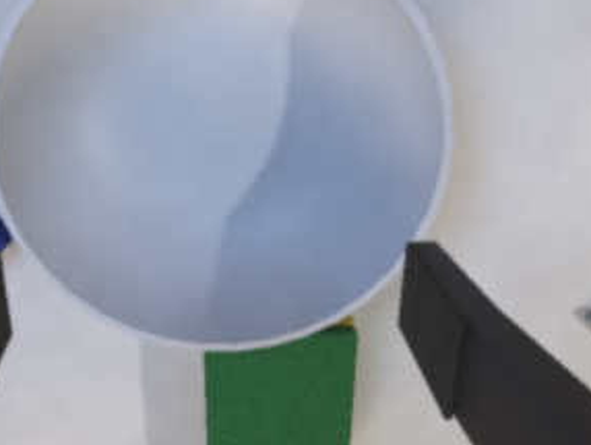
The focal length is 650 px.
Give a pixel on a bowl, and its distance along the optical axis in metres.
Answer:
[218,125], 0.244 metres

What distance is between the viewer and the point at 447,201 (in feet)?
0.89

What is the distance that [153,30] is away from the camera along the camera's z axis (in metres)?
0.23

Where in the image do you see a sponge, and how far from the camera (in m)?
[282, 421], 0.279 m

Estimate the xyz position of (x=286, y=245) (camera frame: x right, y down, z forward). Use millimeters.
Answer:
(-4, 9, 256)

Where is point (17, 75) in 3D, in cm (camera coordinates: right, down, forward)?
(-8.9, -4.7, 19.9)

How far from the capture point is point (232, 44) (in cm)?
23.2

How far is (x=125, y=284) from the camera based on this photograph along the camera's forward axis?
0.24m

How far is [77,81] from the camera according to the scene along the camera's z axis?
8.77 inches

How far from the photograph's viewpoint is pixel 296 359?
0.27 metres

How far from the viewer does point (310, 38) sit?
0.753 feet

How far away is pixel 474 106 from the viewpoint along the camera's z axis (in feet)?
0.83
